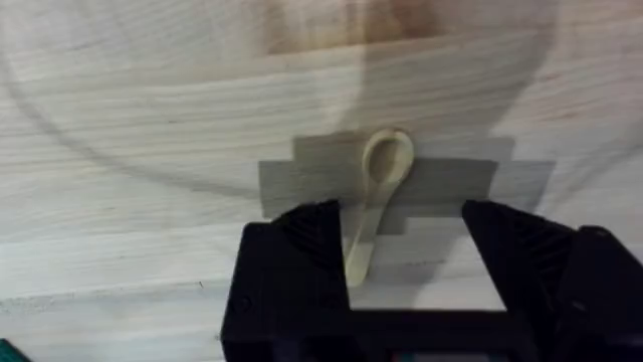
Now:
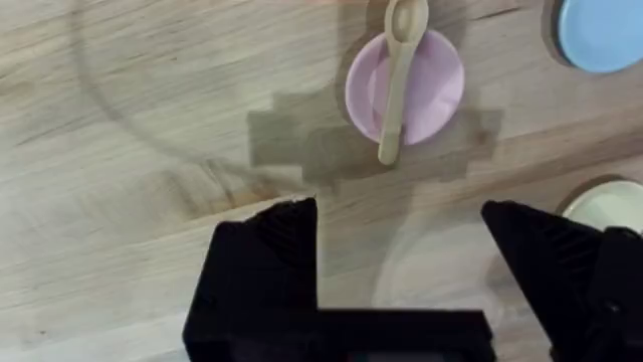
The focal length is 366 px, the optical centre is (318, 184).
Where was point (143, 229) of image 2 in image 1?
[178, 58]
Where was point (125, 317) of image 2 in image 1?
[122, 217]
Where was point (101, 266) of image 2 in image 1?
[94, 121]
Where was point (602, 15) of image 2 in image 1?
out of view
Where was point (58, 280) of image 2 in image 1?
[15, 133]
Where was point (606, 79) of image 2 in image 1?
out of view
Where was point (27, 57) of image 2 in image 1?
out of view
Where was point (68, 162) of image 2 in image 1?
out of view
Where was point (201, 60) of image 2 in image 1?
out of view
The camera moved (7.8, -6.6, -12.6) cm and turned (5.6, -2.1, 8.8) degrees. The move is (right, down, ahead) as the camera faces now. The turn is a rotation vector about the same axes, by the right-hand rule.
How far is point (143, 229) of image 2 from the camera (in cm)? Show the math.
Match in image 1: (178, 58)
Lens distortion: small
Corrected for the turn = (178, 58) rotated by (-5.6, 2.1, -8.8) degrees = (182, 119)
Shift in y = 119 - 229 = -110 px
Pixels from centre = 119 - 184 = -65 px
Depth = (focal length * move down - pixels from centre * move ahead) / shift = (366 * (-6.6) - (-65) * (-12.6)) / (-110) = (-2415.6 - 819) / (-110) = -3234.6 / (-110) = 29.4 cm
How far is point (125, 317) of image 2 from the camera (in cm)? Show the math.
Match in image 1: (122, 217)
Lens distortion: small
Corrected for the turn = (122, 217) rotated by (-5.6, 2.1, -8.8) degrees = (146, 281)
Shift in y = 281 - 317 = -36 px
Pixels from centre = 281 - 184 = 97 px
Depth = (focal length * move down - pixels from centre * move ahead) / shift = (366 * (-6.6) - 97 * (-12.6)) / (-36) = (-2415.6 - (-1222.2)) / (-36) = -1193.4 / (-36) = 33.2 cm
